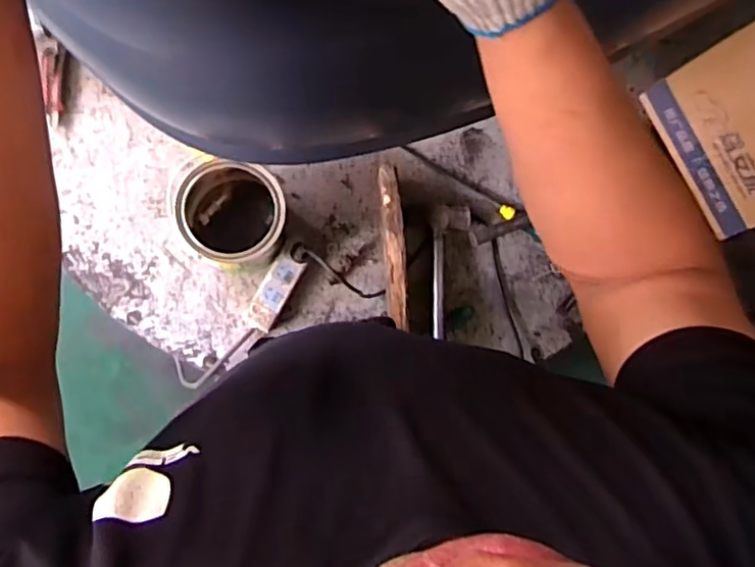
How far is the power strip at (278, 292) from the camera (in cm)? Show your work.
Edges: (293, 259), (253, 327)
Actual size ≈ 13.5 cm
Size in the image = √((293 − 253)² + (327 − 259)²) = 79 px
Focal length ≈ 620 px
Depth = focal length × actual size / size in the image = 620 × 13.5 / 79 = 105.9 cm
